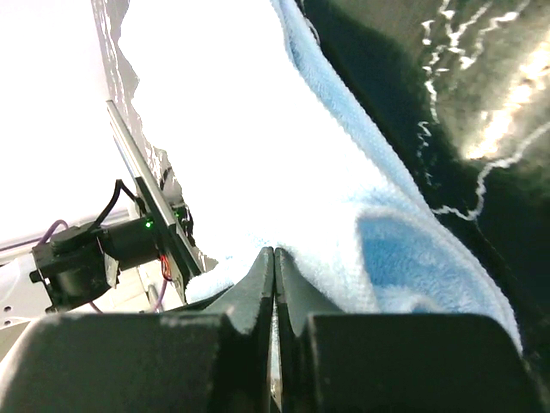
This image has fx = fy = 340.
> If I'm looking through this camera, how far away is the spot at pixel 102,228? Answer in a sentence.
I'd say 16 in.
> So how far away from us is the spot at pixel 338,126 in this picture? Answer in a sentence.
I'd say 4 in.
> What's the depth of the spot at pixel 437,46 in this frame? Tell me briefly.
Estimated at 3 in.
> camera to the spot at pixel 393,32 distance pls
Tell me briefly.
Estimated at 4 in.
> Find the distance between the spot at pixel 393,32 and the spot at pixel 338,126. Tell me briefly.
Roughly 1 in.
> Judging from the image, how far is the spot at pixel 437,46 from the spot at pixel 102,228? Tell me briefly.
Straight line: 17 in.
